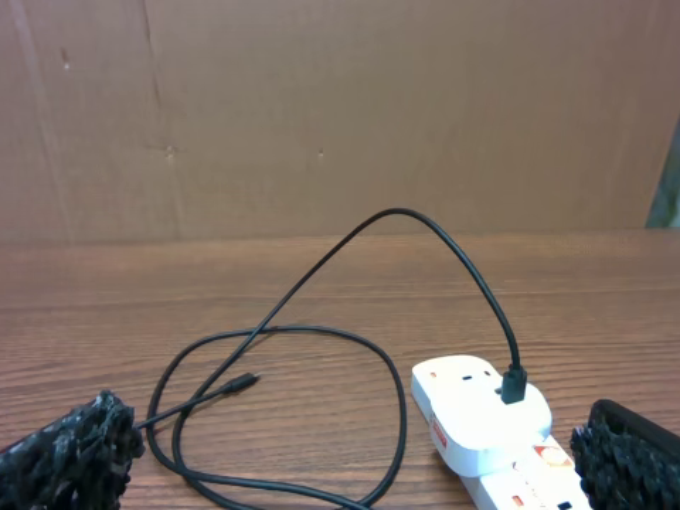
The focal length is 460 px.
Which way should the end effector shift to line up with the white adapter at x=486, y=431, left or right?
Right
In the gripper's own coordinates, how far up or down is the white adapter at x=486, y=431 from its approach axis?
Down: 13.1 cm
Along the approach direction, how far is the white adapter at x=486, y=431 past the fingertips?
12.5 cm
